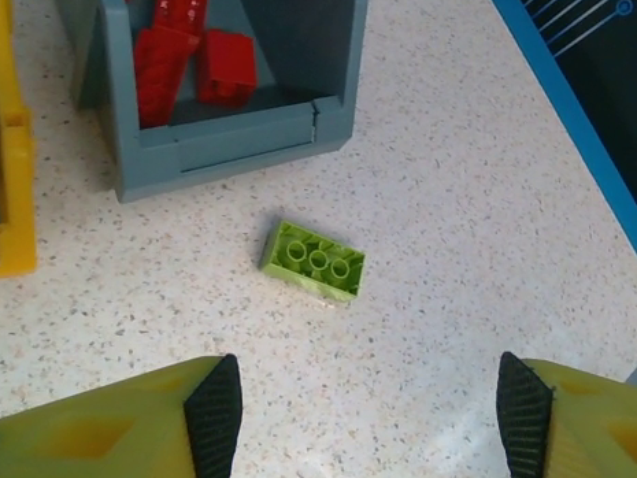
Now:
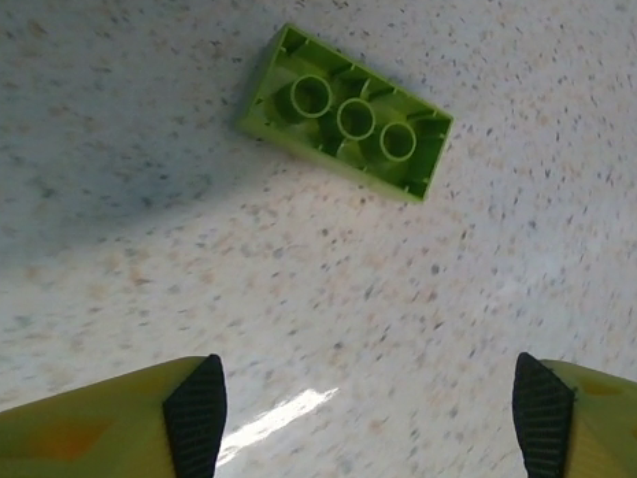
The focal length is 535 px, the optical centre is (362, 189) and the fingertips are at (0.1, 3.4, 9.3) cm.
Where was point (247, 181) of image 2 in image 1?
[267, 299]
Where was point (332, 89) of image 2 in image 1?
[305, 247]
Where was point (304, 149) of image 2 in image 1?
[296, 276]
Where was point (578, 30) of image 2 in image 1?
[427, 205]
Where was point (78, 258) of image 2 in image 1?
[191, 343]
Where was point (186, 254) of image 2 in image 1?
[242, 338]
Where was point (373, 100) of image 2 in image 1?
[325, 251]
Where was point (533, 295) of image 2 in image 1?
[430, 352]
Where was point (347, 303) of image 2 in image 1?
[325, 361]
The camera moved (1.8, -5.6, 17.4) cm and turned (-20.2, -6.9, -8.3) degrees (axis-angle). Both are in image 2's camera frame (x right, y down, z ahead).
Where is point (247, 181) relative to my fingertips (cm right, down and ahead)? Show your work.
In image 1: (267, 299)
Lens distortion: small
With the camera's turn undone = (267, 299) rotated by (20.2, 6.9, 8.3) degrees = (332, 99)
Shift in x = 332 - 247 = 85 px
Pixels from centre = 332 - 362 = -30 px
Depth = (focal length * move right - pixels from centre * move ahead) / shift = (535 * 1.8 - (-30) * 17.4) / 85 = (963 - (-522)) / 85 = 1485 / 85 = 17.5 cm
Right of the camera = (x - centre x) * depth / focal length = (247 - 362) * 17.5 / 535 = -3.8 cm
Down from the camera = (y - centre y) * depth / focal length = (181 - 189) * 17.5 / 535 = -0.3 cm
Offset = (right, down, depth) - fingertips = (-3.8, -0.3, 17.5) - (0.1, 3.4, 9.3) = (-3.9, -3.7, 8.2) cm
Is that point where the fingertips would close? no
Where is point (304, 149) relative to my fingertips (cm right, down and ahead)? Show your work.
In image 1: (296, 276)
Lens distortion: small
With the camera's turn undone = (296, 276) rotated by (20.2, 6.9, 8.3) degrees = (363, 80)
Shift in y = 80 - 149 = -69 px
Pixels from centre = 80 - 189 = -109 px
Depth = (focal length * move down - pixels from centre * move ahead) / shift = (535 * (-5.6) - (-109) * 17.4) / (-69) = (-2996 - (-1896.6)) / (-69) = -1099.4 / (-69) = 15.9 cm
Right of the camera = (x - centre x) * depth / focal length = (304 - 362) * 15.9 / 535 = -1.7 cm
Down from the camera = (y - centre y) * depth / focal length = (149 - 189) * 15.9 / 535 = -1.2 cm
Offset = (right, down, depth) - fingertips = (-1.7, -1.2, 15.9) - (0.1, 3.4, 9.3) = (-1.8, -4.6, 6.6) cm
Is that point where the fingertips would close? no
